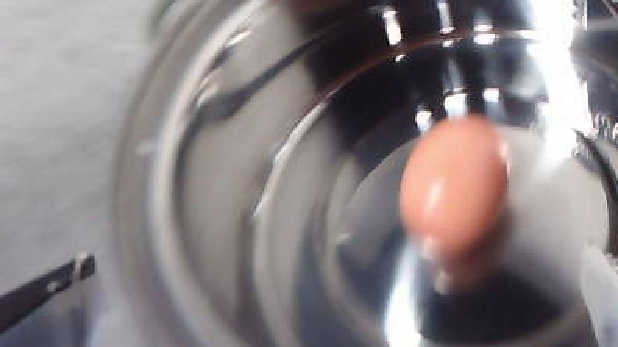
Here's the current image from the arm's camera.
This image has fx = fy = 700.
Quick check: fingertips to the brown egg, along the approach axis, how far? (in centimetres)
13.4
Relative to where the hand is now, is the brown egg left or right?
right
